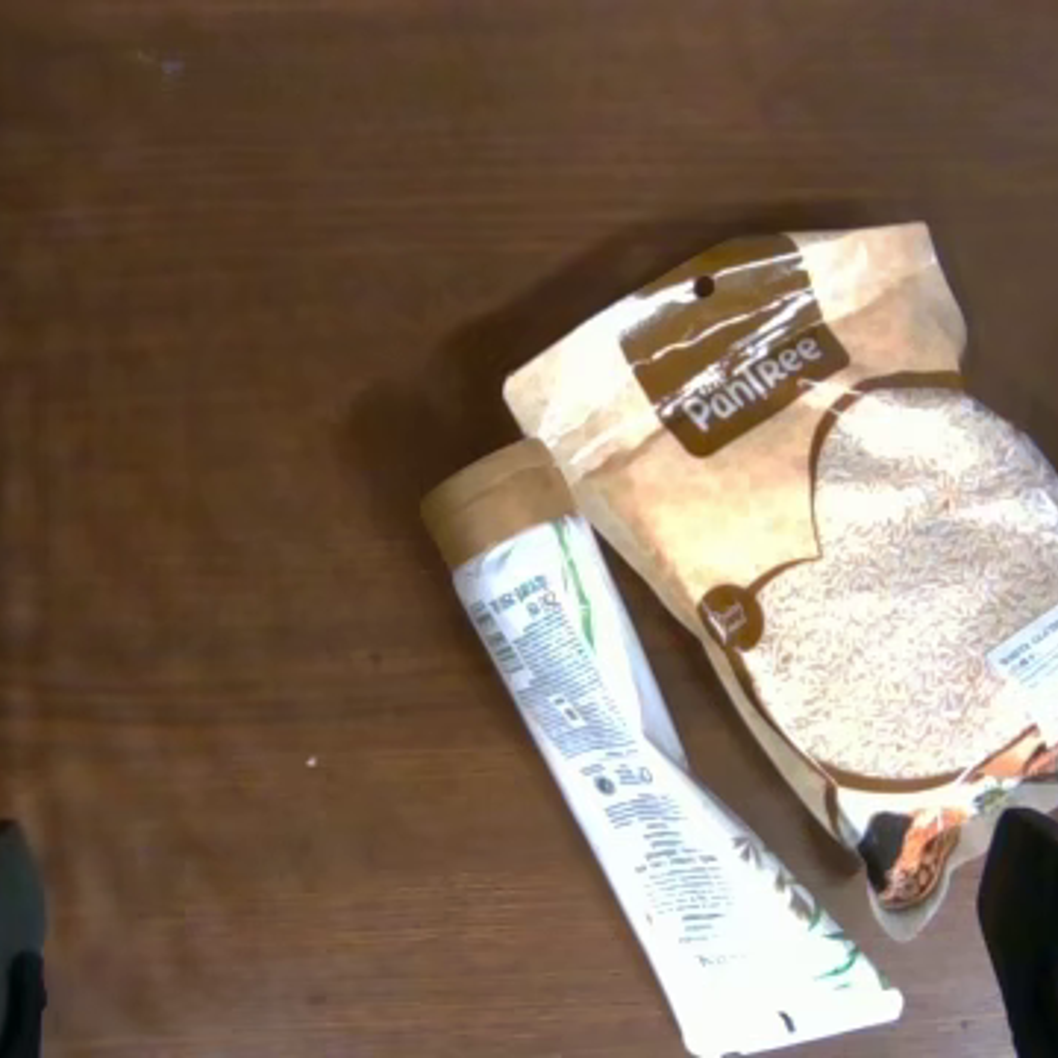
- direct distance the brown rice pouch @ (844, 518)–the lid @ (504, 495) (mm): 122
- the lid longest dimension (mm): 45
- the lid_width (mm): 25
